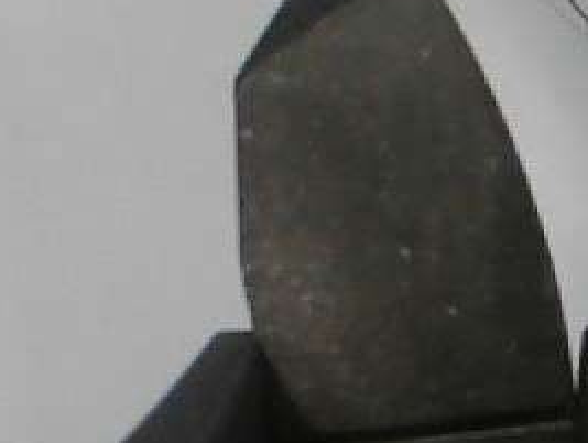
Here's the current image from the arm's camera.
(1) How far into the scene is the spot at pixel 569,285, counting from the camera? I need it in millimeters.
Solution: 1560
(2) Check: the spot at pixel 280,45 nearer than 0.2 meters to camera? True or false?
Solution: true
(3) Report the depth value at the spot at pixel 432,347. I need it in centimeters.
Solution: 12.6
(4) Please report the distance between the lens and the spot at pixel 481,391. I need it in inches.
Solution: 4.9
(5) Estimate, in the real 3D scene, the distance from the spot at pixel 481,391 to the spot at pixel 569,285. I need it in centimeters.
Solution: 148.5
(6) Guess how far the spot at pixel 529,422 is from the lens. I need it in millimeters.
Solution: 126
